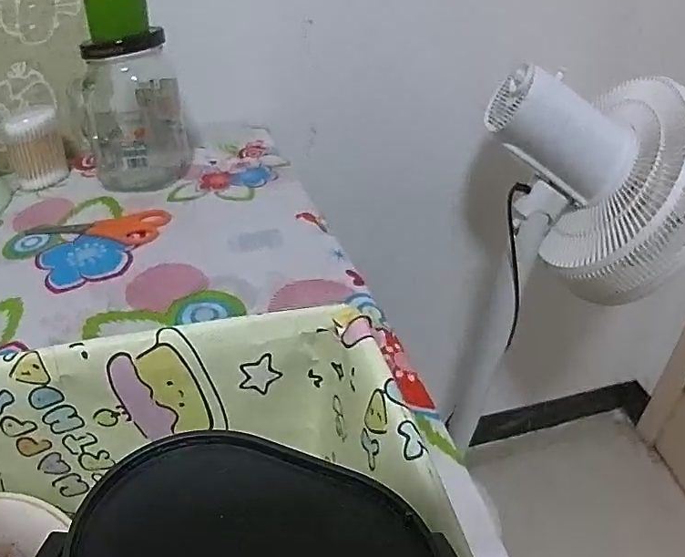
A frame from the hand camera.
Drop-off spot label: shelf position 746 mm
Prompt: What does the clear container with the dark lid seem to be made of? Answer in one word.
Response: Glass

Prompt: What distance is pixel [534, 495] from the camera at, in centimetres? Return JSON.
Response: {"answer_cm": 107.1}

Prompt: So is pixel [594, 263] further from the camera than 30cm, would you say? Return JSON.
Response: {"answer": true}

Prompt: From the camera's point of view, is the spot at [324, 358] or pixel [672, 553] farther away? Return JSON.
Response: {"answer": "pixel [672, 553]"}

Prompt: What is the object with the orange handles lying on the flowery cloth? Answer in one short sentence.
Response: It is a pair of scissors.

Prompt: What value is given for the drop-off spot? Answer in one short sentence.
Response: The drop-off spot is given as 746 mm.

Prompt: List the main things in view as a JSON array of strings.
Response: ["white fan", "table with floral tablecloth", "clear jar with dark lid", "scissors", "container of cotton swabs", "pale yellow-green sheet with cartoon drawings", "black rounded object"]

Prompt: Distance of pixel [160, 24] from the lens, in centimetres? Return JSON.
Response: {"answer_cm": 53.1}

